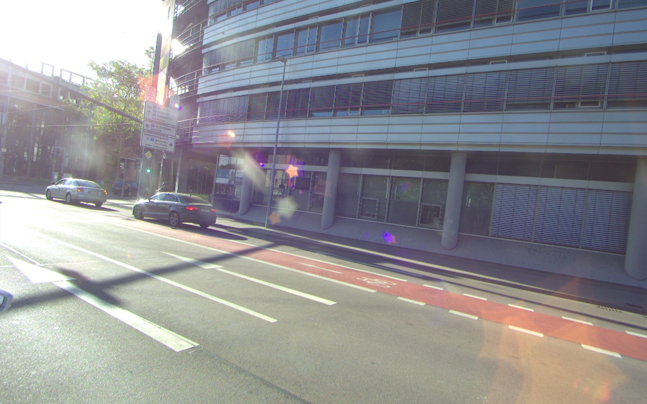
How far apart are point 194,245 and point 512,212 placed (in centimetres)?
1193

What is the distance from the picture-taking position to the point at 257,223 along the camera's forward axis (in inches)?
752

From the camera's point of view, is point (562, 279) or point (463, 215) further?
point (463, 215)

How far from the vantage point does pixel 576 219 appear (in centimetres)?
1234

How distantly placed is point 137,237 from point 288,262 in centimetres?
473

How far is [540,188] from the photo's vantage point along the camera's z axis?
12934 mm

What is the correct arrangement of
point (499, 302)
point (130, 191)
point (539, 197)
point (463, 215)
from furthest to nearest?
point (130, 191), point (463, 215), point (539, 197), point (499, 302)

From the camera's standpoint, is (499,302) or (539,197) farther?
(539,197)

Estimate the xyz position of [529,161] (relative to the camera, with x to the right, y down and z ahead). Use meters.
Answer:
(8.16, -1.92, 13.24)

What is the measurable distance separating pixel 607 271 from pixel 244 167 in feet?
64.0

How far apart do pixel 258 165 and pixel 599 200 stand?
16403mm

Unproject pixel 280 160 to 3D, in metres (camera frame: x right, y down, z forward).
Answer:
(-2.62, -2.87, 19.67)

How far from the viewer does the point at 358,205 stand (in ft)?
54.6

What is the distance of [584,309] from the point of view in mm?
8292

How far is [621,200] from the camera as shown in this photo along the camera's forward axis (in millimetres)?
11787

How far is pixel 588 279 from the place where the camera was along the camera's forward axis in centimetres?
1145

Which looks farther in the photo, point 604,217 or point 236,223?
point 236,223

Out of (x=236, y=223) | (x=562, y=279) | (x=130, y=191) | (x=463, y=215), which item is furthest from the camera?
(x=130, y=191)

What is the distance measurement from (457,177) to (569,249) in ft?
15.5

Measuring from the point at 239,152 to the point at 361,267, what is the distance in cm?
1480

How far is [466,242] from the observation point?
13.8 m

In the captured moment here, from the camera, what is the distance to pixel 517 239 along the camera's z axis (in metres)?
13.3

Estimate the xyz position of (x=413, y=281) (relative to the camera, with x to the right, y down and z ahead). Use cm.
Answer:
(239, 183, 891)
